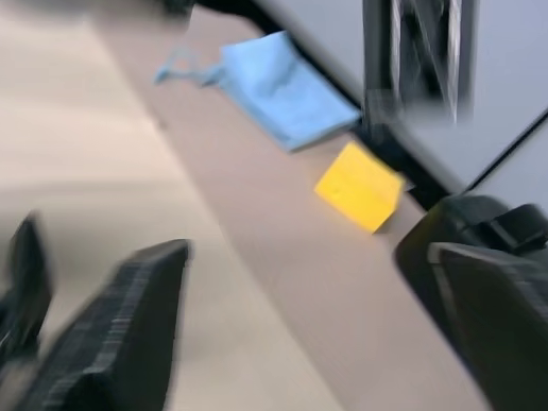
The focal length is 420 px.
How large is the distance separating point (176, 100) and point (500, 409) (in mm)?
514

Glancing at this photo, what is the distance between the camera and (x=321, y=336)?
0.37m

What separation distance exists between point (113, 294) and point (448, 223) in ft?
1.50

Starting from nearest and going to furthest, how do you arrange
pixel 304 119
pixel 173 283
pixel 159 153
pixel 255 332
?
pixel 173 283
pixel 255 332
pixel 159 153
pixel 304 119

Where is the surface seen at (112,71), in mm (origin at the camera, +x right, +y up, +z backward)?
(-192, 159, -499)

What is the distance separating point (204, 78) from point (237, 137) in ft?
0.40

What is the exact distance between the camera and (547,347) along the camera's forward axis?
0.06 m

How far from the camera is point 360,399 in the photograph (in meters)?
0.34

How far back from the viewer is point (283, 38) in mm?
681

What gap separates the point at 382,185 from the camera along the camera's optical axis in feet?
1.82

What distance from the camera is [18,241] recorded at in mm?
147

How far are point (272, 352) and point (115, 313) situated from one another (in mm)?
282

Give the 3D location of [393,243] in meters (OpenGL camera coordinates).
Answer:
(0.163, -0.052, -0.558)

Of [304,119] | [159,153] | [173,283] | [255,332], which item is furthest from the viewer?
[304,119]

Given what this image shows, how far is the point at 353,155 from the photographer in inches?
22.78

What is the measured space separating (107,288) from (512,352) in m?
0.07

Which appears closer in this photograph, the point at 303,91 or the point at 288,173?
the point at 288,173

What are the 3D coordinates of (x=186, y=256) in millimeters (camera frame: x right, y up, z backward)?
(-21, -12, -102)

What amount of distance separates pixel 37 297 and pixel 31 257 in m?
0.02

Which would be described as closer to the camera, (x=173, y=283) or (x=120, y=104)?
(x=173, y=283)

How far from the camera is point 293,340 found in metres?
0.35

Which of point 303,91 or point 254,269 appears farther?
point 303,91

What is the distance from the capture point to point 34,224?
14.8 cm
